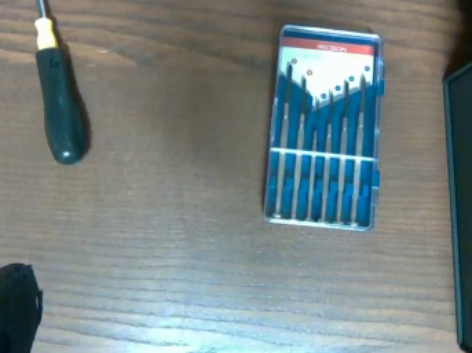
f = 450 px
### To put the bit case at x=325, y=175 dead centre, is aiming the camera a bit more to the right the correct fix?
yes

### Which way should the camera pan to bring the bit case at x=325, y=175 to the centre of the view, left or right?
right

